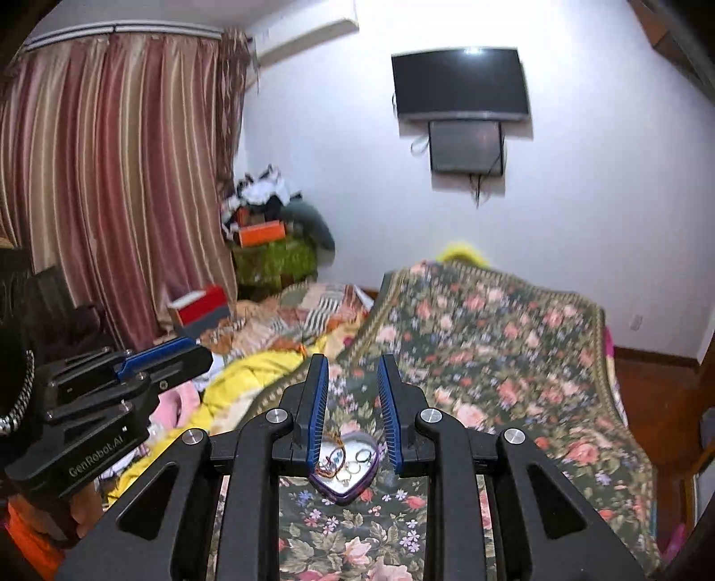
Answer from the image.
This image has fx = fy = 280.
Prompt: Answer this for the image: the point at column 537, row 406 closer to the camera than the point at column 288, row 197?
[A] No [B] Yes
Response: B

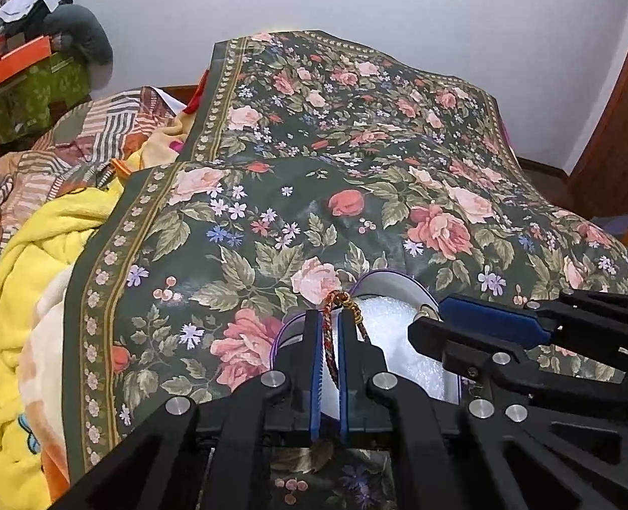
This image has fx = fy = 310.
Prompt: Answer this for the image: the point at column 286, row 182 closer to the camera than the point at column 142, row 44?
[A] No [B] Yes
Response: B

